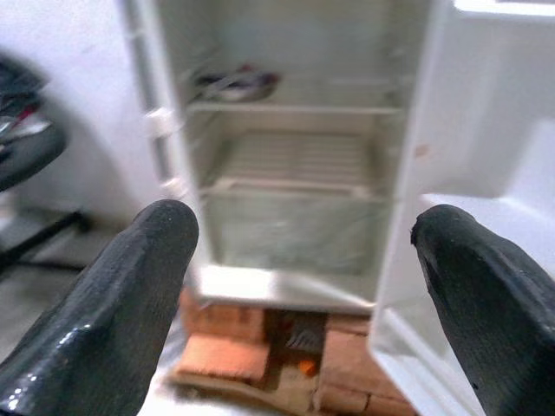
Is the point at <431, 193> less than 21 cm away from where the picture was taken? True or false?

false

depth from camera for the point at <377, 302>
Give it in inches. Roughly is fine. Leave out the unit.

22

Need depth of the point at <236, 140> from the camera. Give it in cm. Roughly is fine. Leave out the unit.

87

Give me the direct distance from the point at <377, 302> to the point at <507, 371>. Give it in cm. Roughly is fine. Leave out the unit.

51

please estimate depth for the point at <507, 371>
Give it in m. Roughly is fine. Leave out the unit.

0.06

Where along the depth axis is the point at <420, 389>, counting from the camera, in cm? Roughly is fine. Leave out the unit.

54

